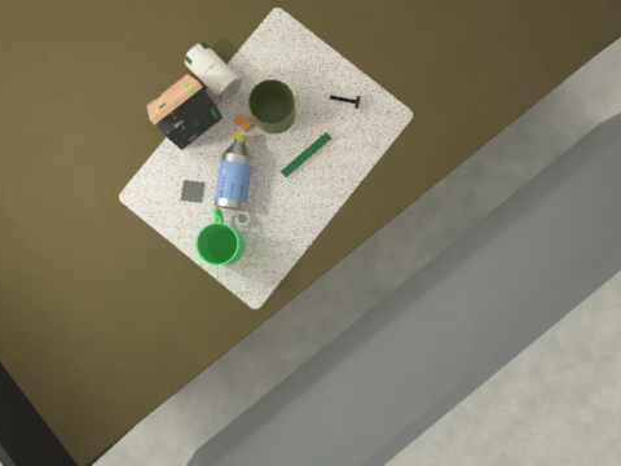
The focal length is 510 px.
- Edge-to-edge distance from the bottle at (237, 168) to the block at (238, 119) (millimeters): 17 millimetres
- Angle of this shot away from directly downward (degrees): 3°
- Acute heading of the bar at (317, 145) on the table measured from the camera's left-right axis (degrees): 41°
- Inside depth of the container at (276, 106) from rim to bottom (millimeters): 77 millimetres
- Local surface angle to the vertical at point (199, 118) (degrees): 1°
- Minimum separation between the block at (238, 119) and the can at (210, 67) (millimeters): 41 millimetres
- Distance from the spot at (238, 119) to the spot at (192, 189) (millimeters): 191 millimetres
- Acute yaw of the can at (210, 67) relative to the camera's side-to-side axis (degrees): 46°
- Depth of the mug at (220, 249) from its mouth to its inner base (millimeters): 106 millimetres
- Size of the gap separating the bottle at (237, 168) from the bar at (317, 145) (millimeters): 64 millimetres
